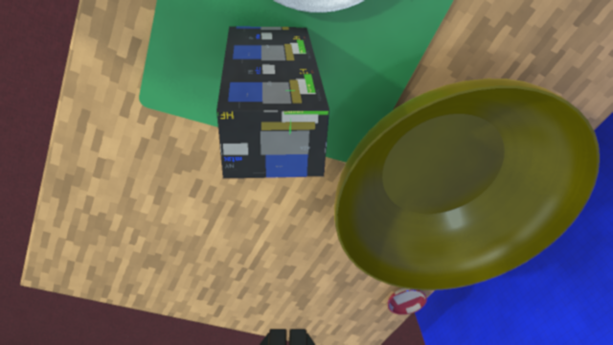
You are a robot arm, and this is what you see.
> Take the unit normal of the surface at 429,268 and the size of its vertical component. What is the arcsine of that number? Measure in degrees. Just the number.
29
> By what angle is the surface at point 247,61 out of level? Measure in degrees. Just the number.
90
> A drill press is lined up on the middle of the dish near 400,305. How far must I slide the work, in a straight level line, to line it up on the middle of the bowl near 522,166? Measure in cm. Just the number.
23.4
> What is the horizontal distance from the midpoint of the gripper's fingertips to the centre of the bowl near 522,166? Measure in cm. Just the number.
22.8
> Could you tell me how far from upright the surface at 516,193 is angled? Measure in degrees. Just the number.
59
